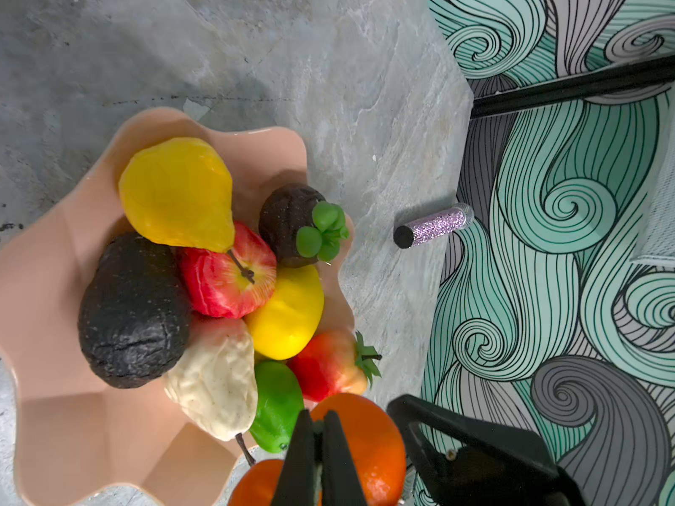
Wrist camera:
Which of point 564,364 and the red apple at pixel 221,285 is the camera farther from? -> Point 564,364, it's more distant.
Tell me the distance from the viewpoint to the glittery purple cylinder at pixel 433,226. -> 48.5 cm from the camera.
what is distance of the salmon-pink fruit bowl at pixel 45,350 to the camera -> Somewhere near 12.8 cm.
